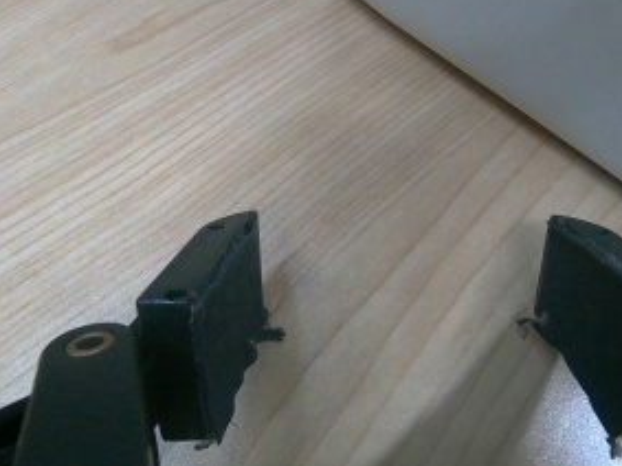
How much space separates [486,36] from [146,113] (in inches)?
3.55

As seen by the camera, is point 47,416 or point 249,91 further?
point 249,91

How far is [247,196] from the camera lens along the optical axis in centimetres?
12.0

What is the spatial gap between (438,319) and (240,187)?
2.26 inches

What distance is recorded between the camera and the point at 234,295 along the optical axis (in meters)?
0.078

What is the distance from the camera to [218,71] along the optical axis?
13.8cm

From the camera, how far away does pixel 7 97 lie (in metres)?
0.140

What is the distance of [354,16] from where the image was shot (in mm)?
144

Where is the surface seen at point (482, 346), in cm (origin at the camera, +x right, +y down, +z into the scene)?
(3.7, 2.4, 9.9)

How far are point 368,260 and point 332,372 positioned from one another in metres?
0.026

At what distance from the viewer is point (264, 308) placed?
4.12 inches

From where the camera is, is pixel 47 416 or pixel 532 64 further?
pixel 532 64

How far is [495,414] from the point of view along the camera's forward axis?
9.3 cm

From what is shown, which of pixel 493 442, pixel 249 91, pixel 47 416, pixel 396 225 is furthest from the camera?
pixel 249 91

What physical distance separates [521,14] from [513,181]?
0.039 meters

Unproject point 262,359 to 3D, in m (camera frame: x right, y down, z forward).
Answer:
(-0.010, 0.027, 0.102)

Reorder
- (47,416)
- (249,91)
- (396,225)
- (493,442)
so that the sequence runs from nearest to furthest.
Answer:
1. (47,416)
2. (493,442)
3. (396,225)
4. (249,91)

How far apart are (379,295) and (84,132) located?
8.9cm

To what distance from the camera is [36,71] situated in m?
0.143

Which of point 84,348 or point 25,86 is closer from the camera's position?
point 84,348

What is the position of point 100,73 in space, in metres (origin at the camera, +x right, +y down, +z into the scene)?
(-0.059, -0.045, 0.141)

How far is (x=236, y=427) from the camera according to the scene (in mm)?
97
